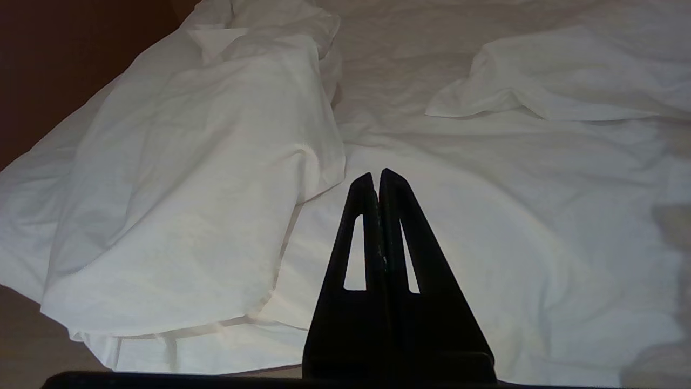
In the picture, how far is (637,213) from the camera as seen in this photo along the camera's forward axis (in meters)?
0.373

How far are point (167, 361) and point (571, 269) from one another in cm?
42.8

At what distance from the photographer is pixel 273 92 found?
0.351 meters

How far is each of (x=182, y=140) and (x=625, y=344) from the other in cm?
47.6

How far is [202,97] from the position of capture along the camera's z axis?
373 mm

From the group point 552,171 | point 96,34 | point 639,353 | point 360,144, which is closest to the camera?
point 639,353

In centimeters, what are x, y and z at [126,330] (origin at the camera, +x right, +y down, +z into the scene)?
(-22.9, 13.5, 36.0)

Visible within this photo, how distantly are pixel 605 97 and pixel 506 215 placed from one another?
0.207 metres

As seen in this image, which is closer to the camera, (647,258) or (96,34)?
(647,258)

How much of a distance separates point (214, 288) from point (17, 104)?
1458mm

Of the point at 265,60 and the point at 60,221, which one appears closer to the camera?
the point at 265,60

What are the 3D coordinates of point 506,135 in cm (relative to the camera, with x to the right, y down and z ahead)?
(19.9, -8.0, 43.7)

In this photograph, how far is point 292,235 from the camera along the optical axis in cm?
40.6

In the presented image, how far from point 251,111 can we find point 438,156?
22.9 cm

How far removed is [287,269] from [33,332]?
1150mm

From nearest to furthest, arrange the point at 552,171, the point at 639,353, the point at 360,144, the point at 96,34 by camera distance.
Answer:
the point at 639,353, the point at 552,171, the point at 360,144, the point at 96,34

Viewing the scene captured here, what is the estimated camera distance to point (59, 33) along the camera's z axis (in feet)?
4.661

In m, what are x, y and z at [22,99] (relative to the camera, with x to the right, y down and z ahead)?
(-1.195, -0.369, 1.284)

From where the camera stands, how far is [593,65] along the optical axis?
45.2cm

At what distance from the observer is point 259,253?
37.2 centimetres

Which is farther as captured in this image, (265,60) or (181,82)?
(181,82)

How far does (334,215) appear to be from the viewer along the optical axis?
41.3 centimetres

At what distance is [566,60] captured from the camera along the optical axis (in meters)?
0.473
